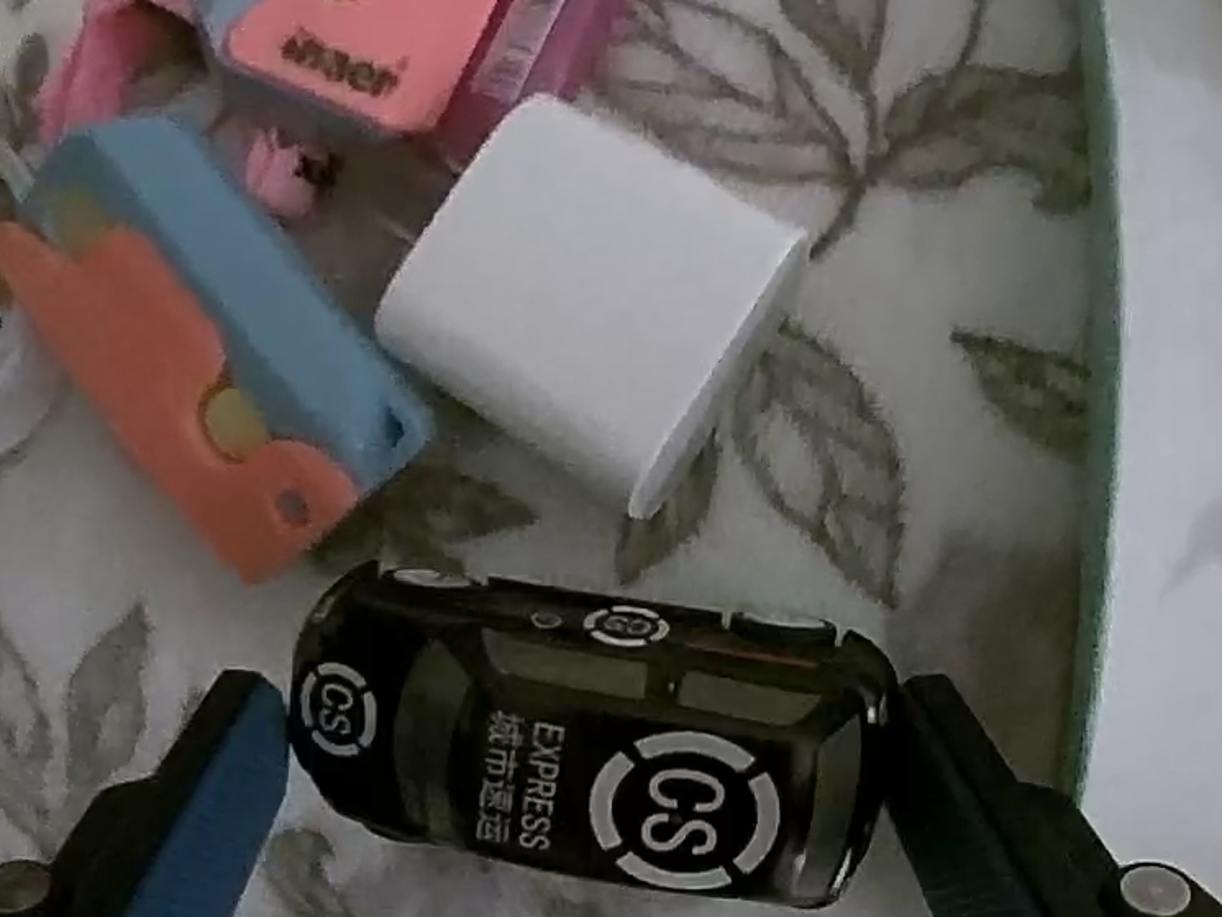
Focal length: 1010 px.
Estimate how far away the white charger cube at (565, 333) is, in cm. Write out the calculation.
Physical span ≈ 3.8 cm
Endpoints: (507, 428), (674, 160)
Span in the image = √((674 - 507)² + (428 - 160)²) = 316 px
Depth = focal length × physical span / span in the image = 1010 × 3.8 / 316 = 12.1 cm
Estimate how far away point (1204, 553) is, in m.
0.12
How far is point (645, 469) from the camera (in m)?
0.11
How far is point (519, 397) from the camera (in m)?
0.12
